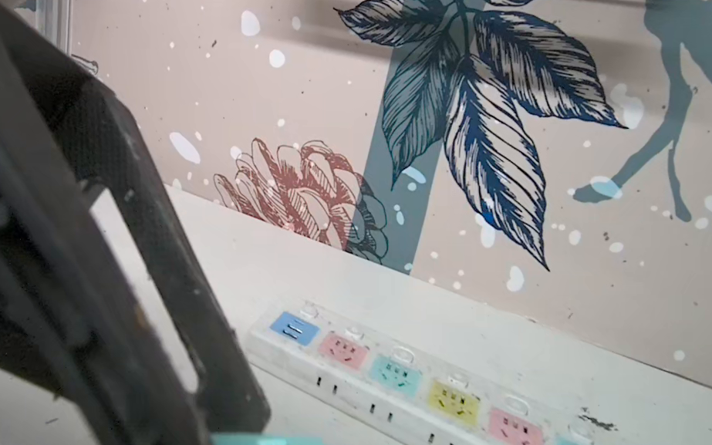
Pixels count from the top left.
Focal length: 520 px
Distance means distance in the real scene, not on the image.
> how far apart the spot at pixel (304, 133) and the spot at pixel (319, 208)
About 99 millimeters.
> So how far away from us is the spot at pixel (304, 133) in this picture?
About 717 millimeters.
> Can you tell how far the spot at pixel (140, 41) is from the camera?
About 747 millimeters.
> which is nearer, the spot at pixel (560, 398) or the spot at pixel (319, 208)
The spot at pixel (560, 398).
